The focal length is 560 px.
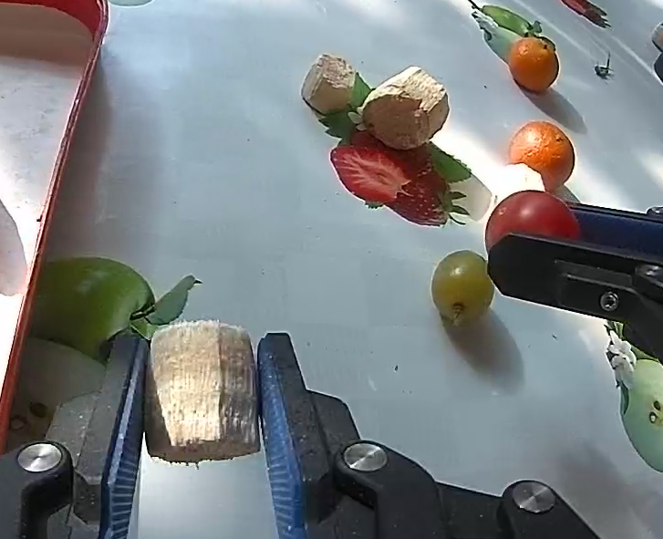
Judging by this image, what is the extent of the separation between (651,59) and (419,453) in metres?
0.480

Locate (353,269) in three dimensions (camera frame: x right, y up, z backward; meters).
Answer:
(0.009, 0.000, -0.223)

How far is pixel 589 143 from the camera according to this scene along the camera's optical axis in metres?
0.335

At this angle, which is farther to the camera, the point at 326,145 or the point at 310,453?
the point at 326,145

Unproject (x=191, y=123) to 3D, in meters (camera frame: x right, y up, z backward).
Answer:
(-0.061, 0.065, -0.237)

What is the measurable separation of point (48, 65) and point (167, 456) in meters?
0.205

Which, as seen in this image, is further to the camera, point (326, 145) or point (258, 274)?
point (326, 145)

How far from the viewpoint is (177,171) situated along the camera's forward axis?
0.221 metres

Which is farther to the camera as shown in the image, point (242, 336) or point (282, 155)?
point (282, 155)

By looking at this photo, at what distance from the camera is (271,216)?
224mm

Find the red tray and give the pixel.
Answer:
(46, 187)

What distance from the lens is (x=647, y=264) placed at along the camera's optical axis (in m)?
0.131

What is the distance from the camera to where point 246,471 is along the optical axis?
17.0 cm

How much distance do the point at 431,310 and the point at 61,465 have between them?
17.1 cm

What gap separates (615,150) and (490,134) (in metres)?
0.113

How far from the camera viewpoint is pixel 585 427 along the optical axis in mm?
221

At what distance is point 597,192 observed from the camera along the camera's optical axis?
30.9cm

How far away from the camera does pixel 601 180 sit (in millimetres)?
318
